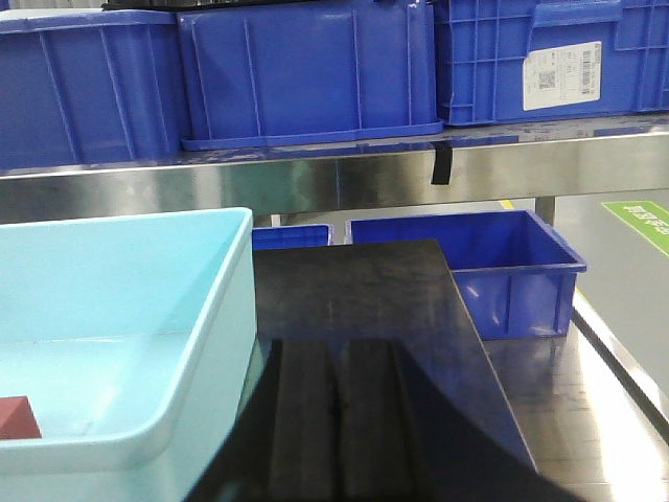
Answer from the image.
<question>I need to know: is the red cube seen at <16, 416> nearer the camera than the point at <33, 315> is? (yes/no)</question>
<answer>yes</answer>
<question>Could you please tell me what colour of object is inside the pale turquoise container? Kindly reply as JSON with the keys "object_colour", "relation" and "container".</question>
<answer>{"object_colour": "dark red", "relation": "in", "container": "pale turquoise container"}</answer>
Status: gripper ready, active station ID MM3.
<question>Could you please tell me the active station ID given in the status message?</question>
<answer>Station ID MM3</answer>
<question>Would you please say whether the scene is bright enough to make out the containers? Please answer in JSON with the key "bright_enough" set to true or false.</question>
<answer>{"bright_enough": true}</answer>
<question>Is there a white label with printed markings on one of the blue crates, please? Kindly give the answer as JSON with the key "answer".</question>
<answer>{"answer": "yes"}</answer>
